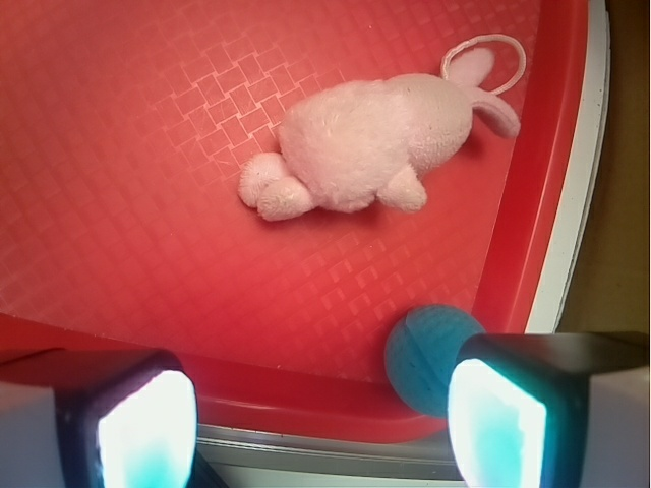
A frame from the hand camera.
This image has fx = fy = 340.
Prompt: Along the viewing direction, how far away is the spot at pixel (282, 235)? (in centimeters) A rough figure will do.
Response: 13

